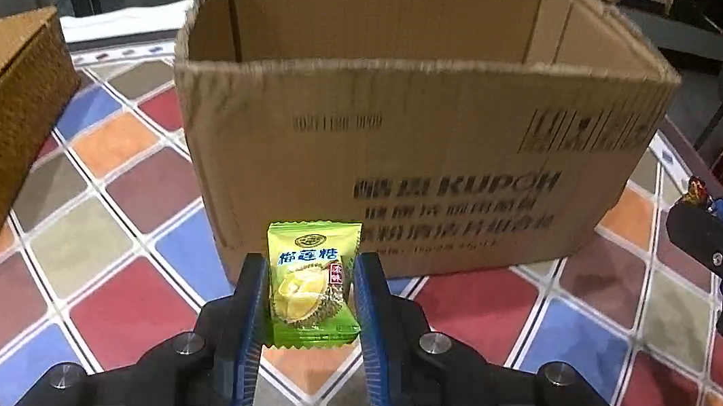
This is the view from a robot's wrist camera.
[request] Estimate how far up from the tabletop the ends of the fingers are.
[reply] I'd estimate 10.3 cm.
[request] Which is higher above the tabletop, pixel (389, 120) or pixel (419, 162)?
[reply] It's pixel (389, 120).
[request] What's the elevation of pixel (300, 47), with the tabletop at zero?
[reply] Its height is 8.1 cm.
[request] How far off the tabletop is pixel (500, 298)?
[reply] It's 0.0 cm up.
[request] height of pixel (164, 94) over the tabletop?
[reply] It's 0.0 cm up.
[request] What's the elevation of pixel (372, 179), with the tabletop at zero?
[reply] It's 9.4 cm up.
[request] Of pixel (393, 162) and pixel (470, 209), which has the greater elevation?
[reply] Pixel (393, 162) is higher.
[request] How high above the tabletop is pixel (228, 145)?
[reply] Its height is 11.6 cm.
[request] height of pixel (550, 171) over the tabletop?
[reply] Its height is 9.5 cm.
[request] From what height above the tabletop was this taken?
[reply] The camera is at 21.7 cm.
